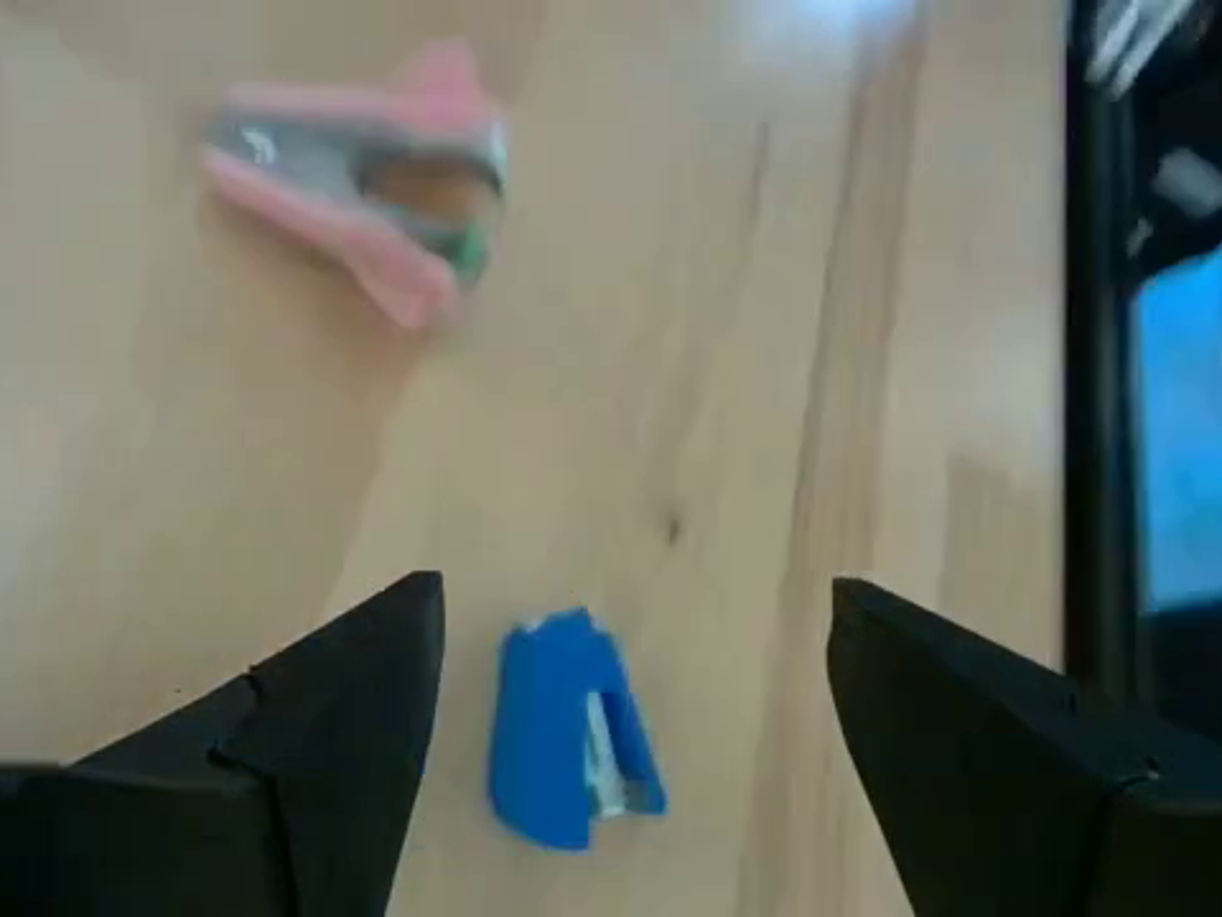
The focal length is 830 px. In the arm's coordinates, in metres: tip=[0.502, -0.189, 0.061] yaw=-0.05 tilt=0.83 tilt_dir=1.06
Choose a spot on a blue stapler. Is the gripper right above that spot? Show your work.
Blue stapler: at (571, 742)
Where the gripper would land: (485, 662)
Error right in the image ≈ 0.014 m
Error up in the image ≈ -0.014 m
Image right, in the arm's axes = (cos(yaw), sin(yaw)) = (cos(-0.05), sin(-0.05)) = (0.999, -0.050)
Image up, in the arm's axes = (-sin(yaw), cos(yaw)) = (0.050, 0.999)
Move = error right × image right + error up × image up = 0.014 × (0.999, -0.050) + (-0.014) × (0.050, 0.999) = (0.013, -0.015) m
Target = tip + move = (0.502, -0.189) + (0.013, -0.015) = (0.515, -0.204) m
Length of the move = √(0.013² + (-0.015)²) = 0.01985 m
Lined up (within 0.02 m)? 0.01985 < 0.02, so yes
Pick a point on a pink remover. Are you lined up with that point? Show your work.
Pink remover: at (357, 174)
Where the gripper would land: (485, 662)
Error right in the image ≈ -0.034 m
Error up in the image ≈ 0.092 m
Image right, in the arm's axes = (cos(yaw), sin(yaw)) = (cos(-0.05), sin(-0.05)) = (0.999, -0.050)
Image up, in the arm's axes = (-sin(yaw), cos(yaw)) = (0.050, 0.999)
Move = error right × image right + error up × image up = -0.034 × (0.999, -0.050) + 0.092 × (0.050, 0.999) = (-0.029, 0.094) m
Target = tip + move = (0.502, -0.189) + (-0.029, 0.094) = (0.473, -0.095) m
Length of the move = √((-0.029)² + 0.094²) = 0.098 m
Lined up (within 0.02 m)? 0.098 ≥ 0.02, so no
